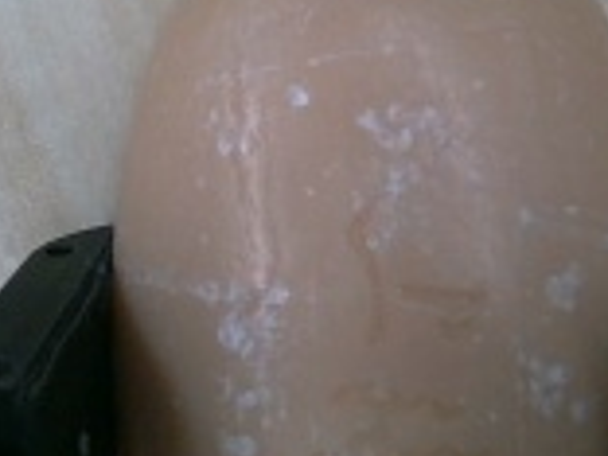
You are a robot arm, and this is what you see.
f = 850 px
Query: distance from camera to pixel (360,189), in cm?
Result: Roughly 7.1 centimeters
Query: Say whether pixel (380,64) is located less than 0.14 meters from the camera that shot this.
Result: Yes
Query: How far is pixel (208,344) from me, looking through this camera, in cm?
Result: Roughly 7.2 centimeters
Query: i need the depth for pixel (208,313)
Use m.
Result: Roughly 0.072 meters
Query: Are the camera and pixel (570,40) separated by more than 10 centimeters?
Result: No
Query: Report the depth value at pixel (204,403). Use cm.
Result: Roughly 7.3 centimeters
